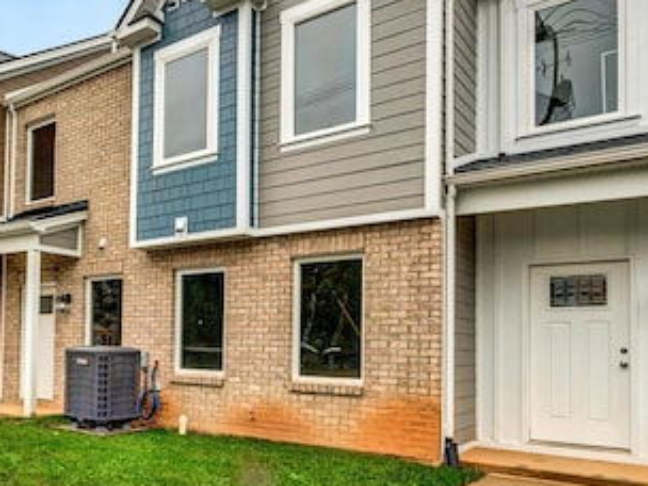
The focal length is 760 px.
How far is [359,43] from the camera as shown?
8716 mm

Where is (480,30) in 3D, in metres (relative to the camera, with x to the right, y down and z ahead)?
(1.88, -2.57, 9.27)

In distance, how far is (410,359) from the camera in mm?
8272

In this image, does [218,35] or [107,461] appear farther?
[218,35]

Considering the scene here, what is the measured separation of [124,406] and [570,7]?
734 cm

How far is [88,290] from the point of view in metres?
12.0

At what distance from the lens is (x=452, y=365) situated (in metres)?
8.40

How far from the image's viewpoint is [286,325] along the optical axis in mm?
9340

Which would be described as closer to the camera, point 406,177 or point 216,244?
point 406,177

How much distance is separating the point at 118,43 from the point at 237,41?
8.04 ft

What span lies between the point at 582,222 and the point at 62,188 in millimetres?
8376

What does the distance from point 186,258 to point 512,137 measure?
4539 millimetres

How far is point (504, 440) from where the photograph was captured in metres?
8.97

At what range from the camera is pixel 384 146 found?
8480 millimetres

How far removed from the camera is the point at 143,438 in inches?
370

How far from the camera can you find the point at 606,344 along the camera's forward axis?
8.47 meters

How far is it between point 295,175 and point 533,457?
13.0ft

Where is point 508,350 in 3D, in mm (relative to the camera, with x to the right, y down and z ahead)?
(2013, 1164, 8984)

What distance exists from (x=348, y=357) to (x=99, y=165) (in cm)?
558

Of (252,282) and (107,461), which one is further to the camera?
(252,282)

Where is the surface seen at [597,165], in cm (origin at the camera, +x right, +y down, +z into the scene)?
(254, -75, 748)
